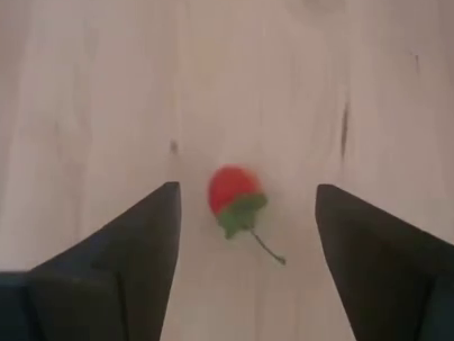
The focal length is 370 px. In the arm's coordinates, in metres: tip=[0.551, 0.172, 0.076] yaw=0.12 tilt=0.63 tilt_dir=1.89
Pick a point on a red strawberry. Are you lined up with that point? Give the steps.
Red strawberry: pixel (234, 188)
Going straight down, the gripper lands at: (260, 226)
Offset right in the image ≈ -0.011 m
Offset up in the image ≈ 0.016 m
Image right, in the arm's axes = (cos(yaw), sin(yaw)) = (cos(0.12), sin(0.12)) = (0.993, 0.120)
Image up, in the arm's axes = (-sin(yaw), cos(yaw)) = (-0.120, 0.993)
Move = offset right × image right + offset up × image up = -0.011 × (0.993, 0.120) + 0.016 × (-0.120, 0.993) = (-0.013, 0.015) m
Goal = tip + move = (0.551, 0.172) + (-0.013, 0.015) = (0.538, 0.187) m
Length of the move = √((-0.013)² + 0.015²) = 0.01985 m
Lined up (within 0.02 m)? 0.01985 < 0.02, so yes
